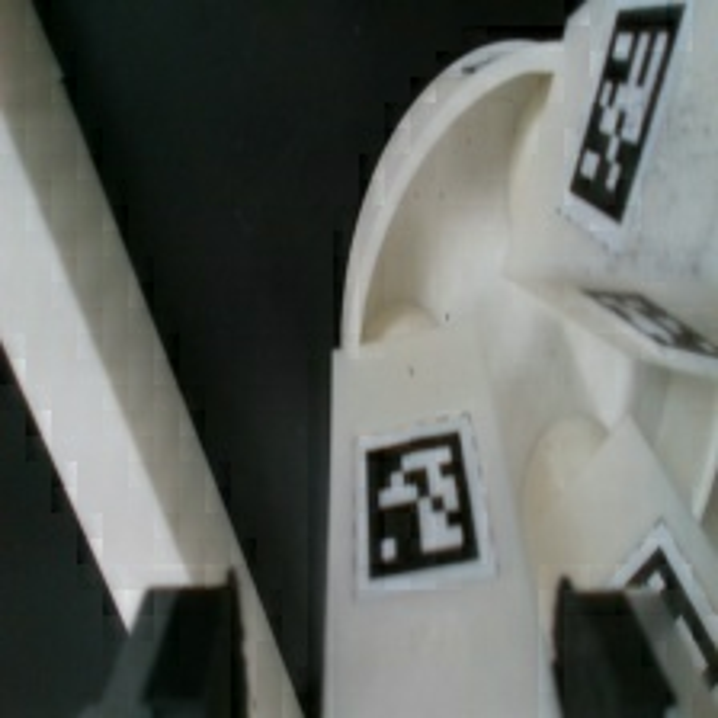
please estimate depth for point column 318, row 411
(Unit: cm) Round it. 16 cm
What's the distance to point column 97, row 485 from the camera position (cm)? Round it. 13 cm
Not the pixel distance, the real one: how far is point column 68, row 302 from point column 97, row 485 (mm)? 28 mm
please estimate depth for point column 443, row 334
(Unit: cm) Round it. 12 cm
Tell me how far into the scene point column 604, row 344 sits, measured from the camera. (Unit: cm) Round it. 15 cm
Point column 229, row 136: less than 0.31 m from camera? yes
